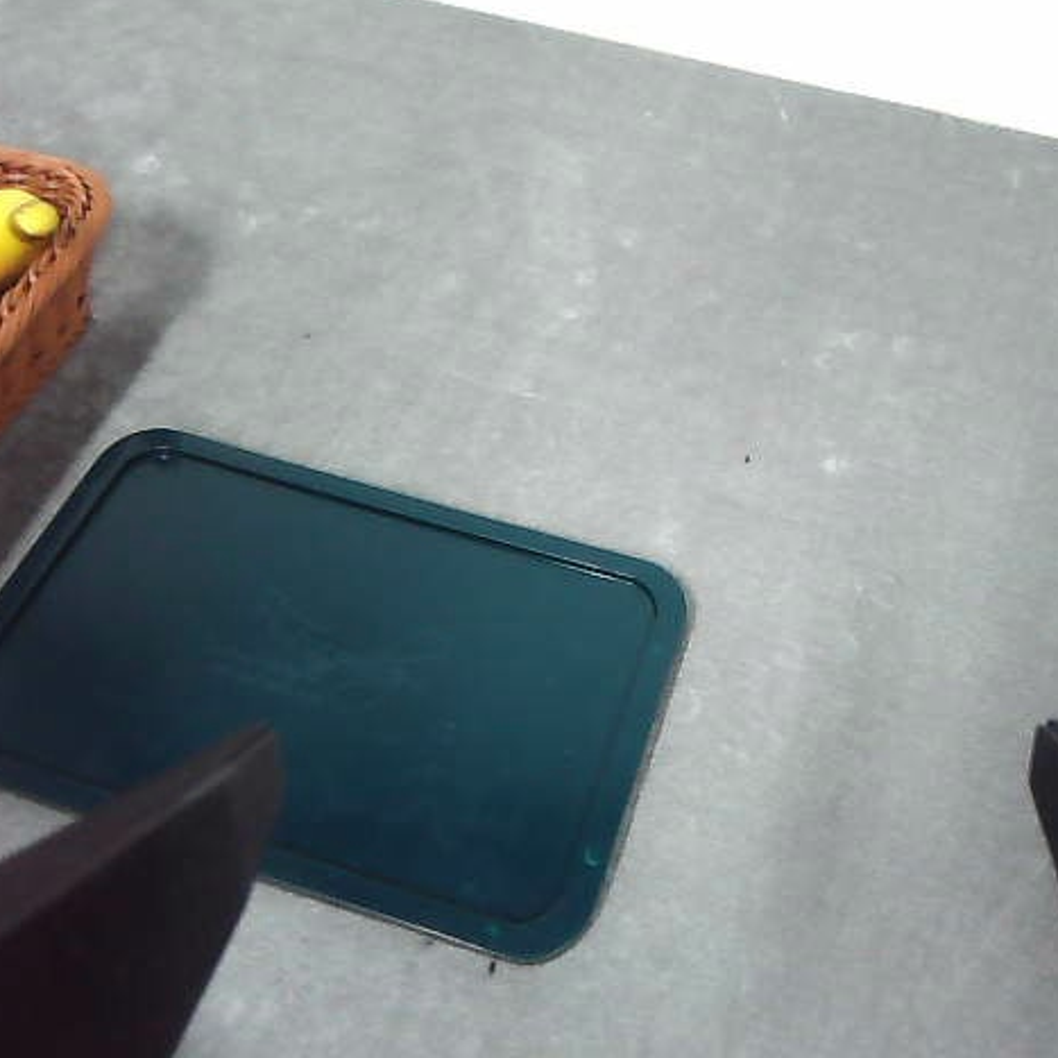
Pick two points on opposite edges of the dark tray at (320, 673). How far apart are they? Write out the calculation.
Actual size ≈ 27.0 cm
Edges: (15, 572), (640, 782)
Size in the image = √((640 − 15)² + (782 − 572)²) = 659 px
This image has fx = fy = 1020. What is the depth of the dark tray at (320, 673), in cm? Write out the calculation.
Distance from the camera = focal length × actual size / size in the image = 1020 × 27.0 / 659 = 41.8 cm
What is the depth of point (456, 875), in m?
0.365
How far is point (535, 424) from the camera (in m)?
0.483
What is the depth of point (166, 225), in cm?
54.4
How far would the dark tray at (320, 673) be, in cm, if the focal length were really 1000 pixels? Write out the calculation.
Distance from the camera = focal length × actual size / size in the image = 1000 × 27.0 / 659 = 41.0 cm
